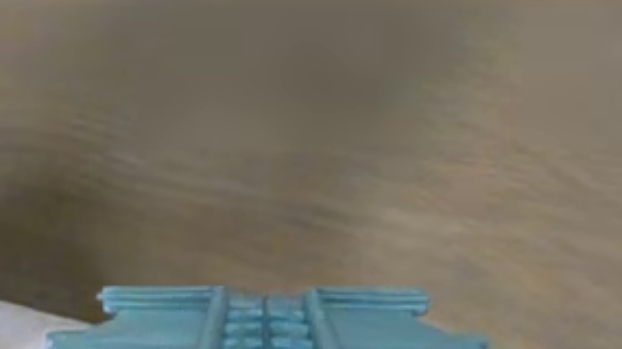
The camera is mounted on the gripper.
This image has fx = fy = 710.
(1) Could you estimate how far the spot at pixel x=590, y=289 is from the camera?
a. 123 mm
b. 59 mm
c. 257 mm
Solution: c
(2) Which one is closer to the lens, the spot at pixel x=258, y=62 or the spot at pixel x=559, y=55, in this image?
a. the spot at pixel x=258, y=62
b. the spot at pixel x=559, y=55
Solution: b
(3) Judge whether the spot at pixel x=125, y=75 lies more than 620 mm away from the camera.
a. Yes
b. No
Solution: b
